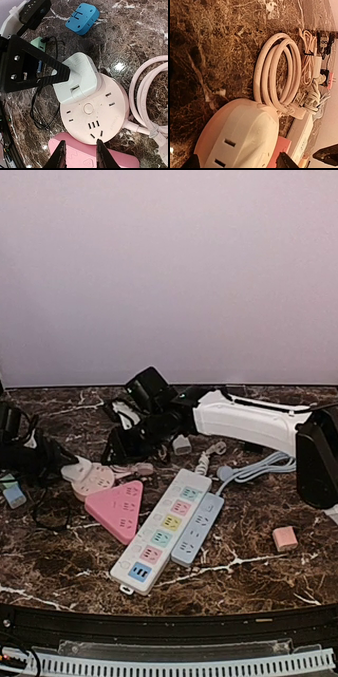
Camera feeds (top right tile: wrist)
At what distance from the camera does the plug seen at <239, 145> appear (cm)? 10.2 cm
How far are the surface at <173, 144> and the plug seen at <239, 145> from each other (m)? 0.048 m
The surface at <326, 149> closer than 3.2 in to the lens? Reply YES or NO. NO
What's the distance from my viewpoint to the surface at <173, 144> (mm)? 102 mm
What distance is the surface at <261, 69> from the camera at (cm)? 16.7 cm
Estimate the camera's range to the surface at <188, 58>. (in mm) 100 mm
